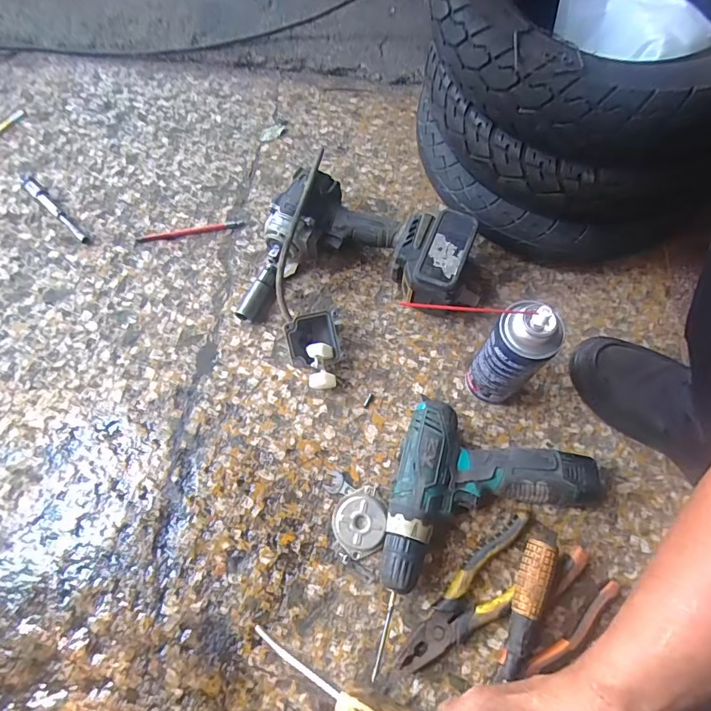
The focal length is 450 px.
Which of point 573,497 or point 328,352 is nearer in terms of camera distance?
point 573,497

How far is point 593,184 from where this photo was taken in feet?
1.521

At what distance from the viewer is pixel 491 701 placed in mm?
293

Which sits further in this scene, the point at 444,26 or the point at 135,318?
the point at 135,318

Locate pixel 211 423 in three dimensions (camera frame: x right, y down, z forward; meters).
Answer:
(-0.166, 0.078, 0.520)

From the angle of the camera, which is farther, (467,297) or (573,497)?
(467,297)

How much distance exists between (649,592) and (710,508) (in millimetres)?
62

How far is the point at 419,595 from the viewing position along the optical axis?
456 mm

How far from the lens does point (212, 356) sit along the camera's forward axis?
550mm

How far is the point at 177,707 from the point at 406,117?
0.771 m

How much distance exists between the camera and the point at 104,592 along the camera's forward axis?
17.92 inches

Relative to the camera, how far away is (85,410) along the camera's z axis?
523 mm

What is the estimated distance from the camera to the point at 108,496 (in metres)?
0.492

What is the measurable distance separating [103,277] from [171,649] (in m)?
0.437

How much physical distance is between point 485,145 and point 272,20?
1.473 feet

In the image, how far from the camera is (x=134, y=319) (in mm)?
566

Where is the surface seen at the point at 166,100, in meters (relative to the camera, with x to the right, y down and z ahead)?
(-0.291, -0.391, 0.697)

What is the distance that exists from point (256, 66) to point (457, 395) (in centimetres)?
60.1

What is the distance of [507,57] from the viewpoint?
0.412 meters

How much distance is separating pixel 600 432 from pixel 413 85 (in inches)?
22.27

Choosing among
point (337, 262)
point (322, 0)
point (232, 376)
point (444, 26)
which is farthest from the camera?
point (322, 0)

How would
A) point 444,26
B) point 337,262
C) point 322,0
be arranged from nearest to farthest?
point 444,26 → point 337,262 → point 322,0

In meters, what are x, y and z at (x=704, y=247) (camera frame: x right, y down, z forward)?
(0.441, -0.136, 0.573)
